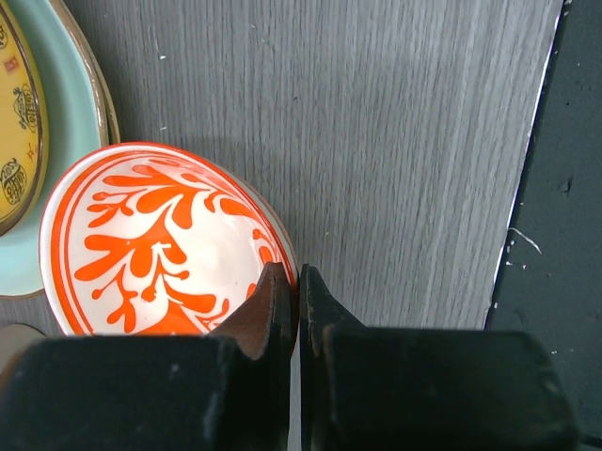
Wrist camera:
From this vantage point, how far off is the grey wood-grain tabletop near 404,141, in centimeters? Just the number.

17

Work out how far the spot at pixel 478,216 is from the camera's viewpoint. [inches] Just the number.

7

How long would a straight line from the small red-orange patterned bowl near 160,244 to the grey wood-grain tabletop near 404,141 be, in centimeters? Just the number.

12

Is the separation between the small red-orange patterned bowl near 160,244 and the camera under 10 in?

yes

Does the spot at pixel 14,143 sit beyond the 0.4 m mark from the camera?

no

